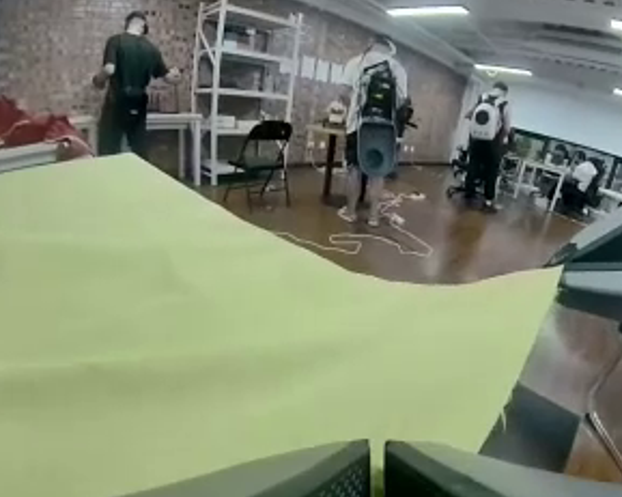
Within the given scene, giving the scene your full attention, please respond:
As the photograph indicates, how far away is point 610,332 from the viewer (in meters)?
1.38

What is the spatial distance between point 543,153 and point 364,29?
12.371ft

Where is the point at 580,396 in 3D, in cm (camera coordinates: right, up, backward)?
(113.5, -64.2, -100.8)

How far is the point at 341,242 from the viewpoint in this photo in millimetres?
2667

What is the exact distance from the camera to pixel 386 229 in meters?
2.94

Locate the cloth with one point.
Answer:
(82, 328)

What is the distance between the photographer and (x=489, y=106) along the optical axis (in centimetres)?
340.5

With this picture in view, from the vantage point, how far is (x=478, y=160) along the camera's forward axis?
3860 mm

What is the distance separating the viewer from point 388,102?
2423mm

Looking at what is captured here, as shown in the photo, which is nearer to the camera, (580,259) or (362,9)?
(580,259)

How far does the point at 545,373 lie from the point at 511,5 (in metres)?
4.67

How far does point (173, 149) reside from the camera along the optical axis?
12.628ft

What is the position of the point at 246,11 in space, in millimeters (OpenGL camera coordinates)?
(-823, 2658, -3335)

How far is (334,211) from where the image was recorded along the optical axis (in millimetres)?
3269

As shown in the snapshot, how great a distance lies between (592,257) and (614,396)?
1.51 metres

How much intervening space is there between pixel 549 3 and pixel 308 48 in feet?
10.82

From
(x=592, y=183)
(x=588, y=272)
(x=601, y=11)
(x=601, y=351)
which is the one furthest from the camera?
(x=592, y=183)

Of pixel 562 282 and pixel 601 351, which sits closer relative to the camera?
pixel 562 282
